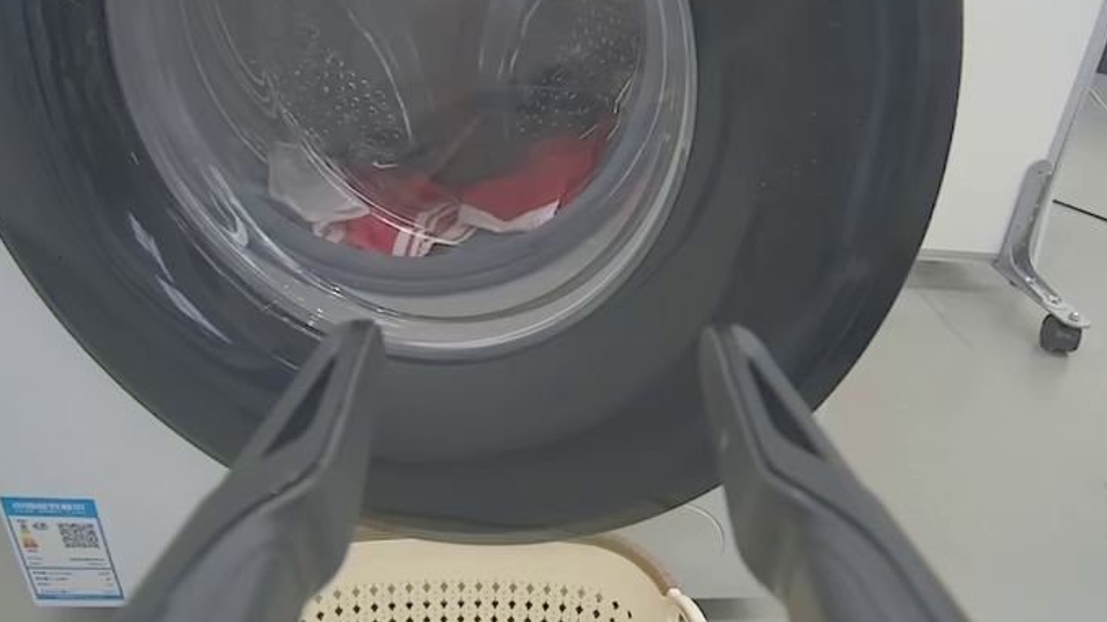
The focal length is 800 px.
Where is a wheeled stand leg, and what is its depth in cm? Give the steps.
Location: (1066, 322)
Endpoints: (1019, 196), (1055, 353)
Size in pixels = sqrt((1055 - 1019)**2 + (353 - 196)**2) = 161 px
Actual size ~ 24.4 cm
Depth = focal length * actual size / size in pixels = 800 * 24.4 / 161 = 121.2 cm
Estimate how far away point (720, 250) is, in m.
0.333
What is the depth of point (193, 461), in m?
0.543
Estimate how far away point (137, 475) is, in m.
0.547
